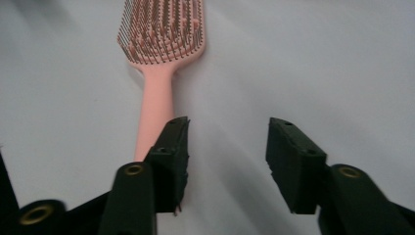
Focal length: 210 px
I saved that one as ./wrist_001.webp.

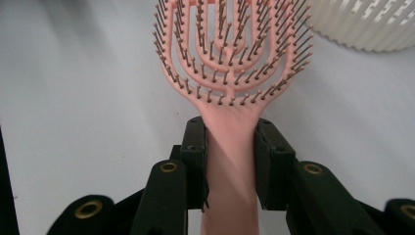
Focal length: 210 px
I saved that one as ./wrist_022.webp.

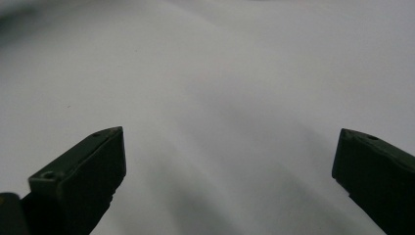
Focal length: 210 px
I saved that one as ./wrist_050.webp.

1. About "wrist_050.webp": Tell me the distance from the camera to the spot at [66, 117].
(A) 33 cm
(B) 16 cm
B
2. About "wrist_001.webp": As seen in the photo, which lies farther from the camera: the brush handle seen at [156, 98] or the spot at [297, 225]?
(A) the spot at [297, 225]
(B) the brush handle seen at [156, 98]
B
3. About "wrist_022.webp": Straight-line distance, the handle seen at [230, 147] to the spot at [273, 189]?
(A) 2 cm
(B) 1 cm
A
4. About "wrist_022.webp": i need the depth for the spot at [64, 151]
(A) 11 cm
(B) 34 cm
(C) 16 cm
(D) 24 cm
C
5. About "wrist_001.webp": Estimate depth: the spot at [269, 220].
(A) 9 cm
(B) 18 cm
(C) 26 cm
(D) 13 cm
D
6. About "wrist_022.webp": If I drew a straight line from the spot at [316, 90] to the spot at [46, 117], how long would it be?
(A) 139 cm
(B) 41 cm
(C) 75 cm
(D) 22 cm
D
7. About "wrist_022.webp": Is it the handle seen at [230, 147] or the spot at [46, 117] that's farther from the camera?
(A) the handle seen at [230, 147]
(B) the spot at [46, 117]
B
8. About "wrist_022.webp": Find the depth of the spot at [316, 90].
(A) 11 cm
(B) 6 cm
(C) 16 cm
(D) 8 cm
C
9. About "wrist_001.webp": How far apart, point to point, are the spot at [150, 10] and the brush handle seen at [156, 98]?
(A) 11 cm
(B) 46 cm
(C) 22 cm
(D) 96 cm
A
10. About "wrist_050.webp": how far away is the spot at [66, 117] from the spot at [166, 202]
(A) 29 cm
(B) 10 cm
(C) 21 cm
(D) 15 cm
B
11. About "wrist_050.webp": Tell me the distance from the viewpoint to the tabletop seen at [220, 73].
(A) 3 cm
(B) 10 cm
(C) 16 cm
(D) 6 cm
C
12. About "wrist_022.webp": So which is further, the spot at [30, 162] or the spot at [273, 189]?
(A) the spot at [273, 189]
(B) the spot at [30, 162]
B
